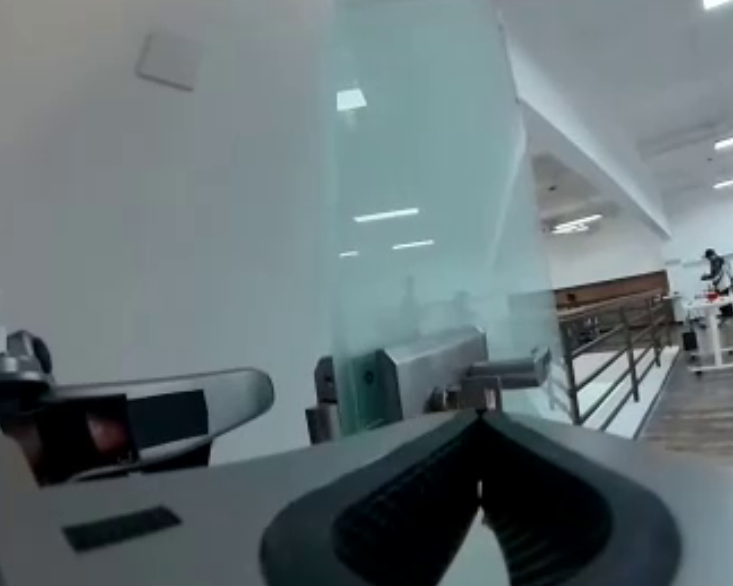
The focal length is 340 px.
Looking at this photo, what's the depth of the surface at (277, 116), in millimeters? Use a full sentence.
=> Seen from the camera, the surface at (277, 116) lies at a depth of 556 mm.
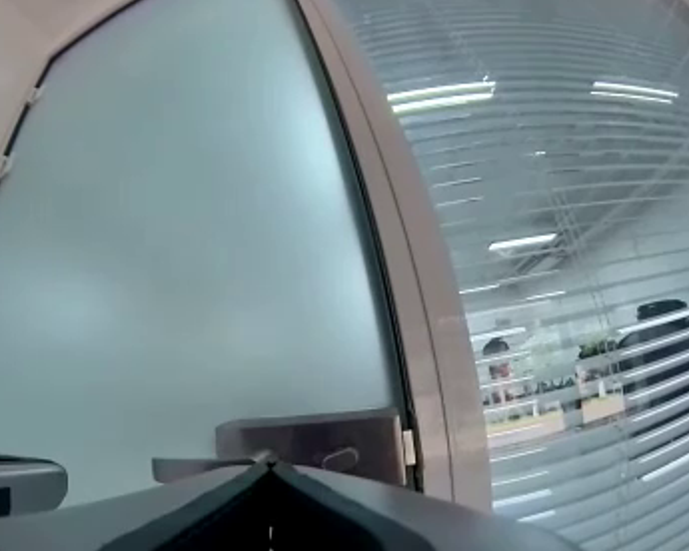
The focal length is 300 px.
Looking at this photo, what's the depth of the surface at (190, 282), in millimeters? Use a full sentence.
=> Seen from the camera, the surface at (190, 282) lies at a depth of 329 mm.
